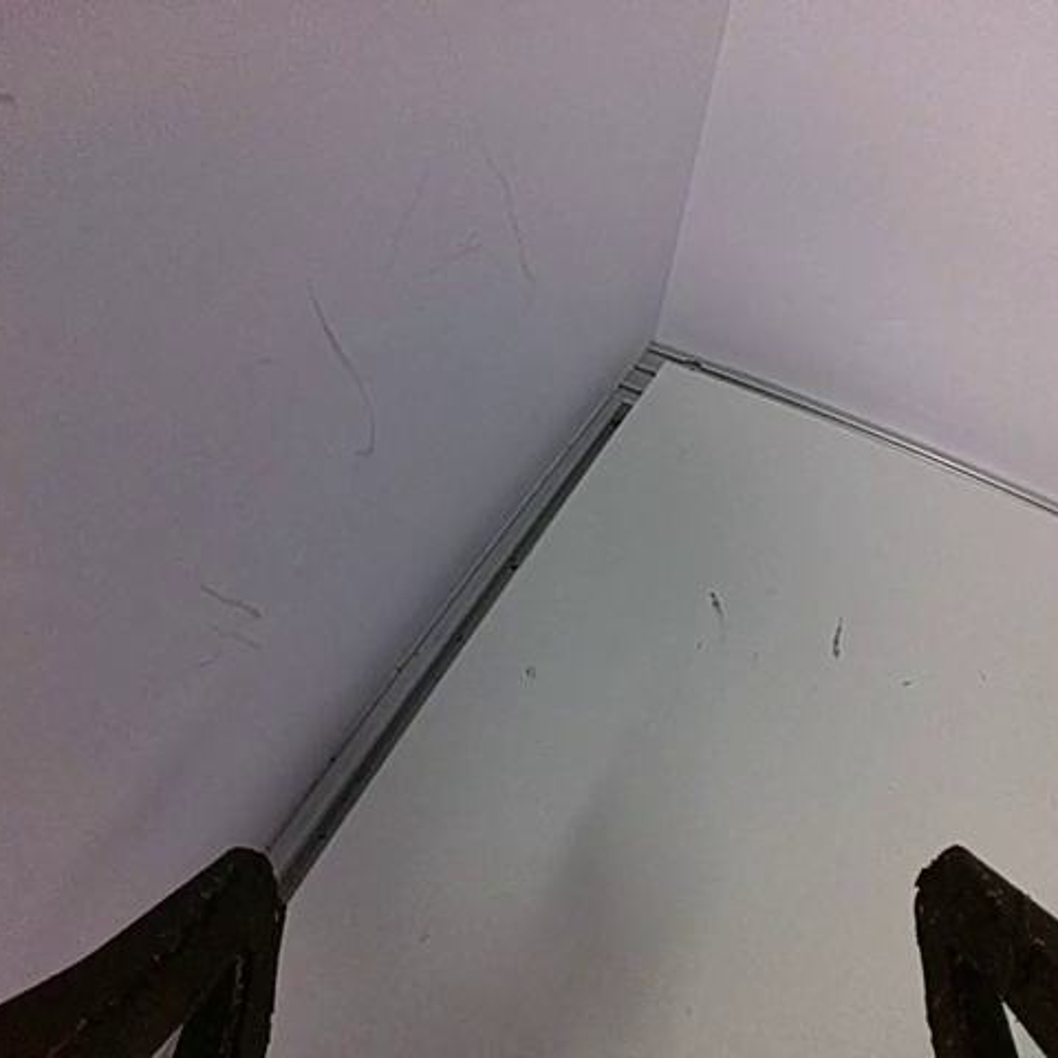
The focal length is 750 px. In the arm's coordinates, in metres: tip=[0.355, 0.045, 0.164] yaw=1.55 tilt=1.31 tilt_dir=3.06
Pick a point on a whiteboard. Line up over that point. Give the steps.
Whiteboard: pixel (787, 662)
Going straight down, the gripper lands at: (513, 1052)
Error right in the picture: about 0.117 m
Error up in the picture: about 0.176 m
Picture right, in the arm's axes = (cos(yaw), sin(yaw)) = (cos(1.55), sin(1.55)) = (0.021, 1.000)
Picture up, in the arm's axes = (-sin(yaw), cos(yaw)) = (-1.000, 0.021)
Move = error right * picture right + error up * picture up = 0.117 * (0.021, 1.000) + 0.176 * (-1.000, 0.021) = (-0.174, 0.121) m
New position = tip + move = (0.355, 0.045) + (-0.174, 0.121) = (0.181, 0.166) m
Length of the move = sqrt((-0.174)^2 + 0.121^2) = 0.212 m
Lined up before the move (within 0.02 m)? 0.212 >= 0.02, so no
